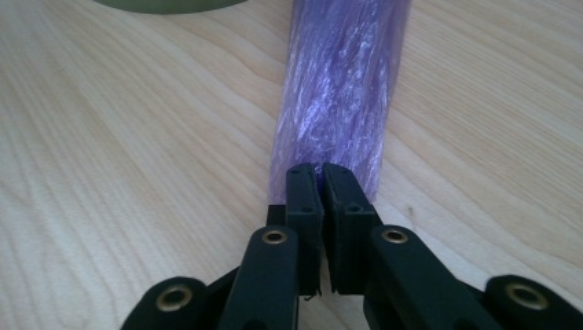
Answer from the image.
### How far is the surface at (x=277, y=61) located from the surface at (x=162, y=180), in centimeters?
8.2

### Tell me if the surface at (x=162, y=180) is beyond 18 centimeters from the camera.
No

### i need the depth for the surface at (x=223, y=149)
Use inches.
5.0

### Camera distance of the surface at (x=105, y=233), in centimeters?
10.7

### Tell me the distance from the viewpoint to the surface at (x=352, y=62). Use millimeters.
119

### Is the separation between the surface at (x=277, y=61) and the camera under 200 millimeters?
Yes

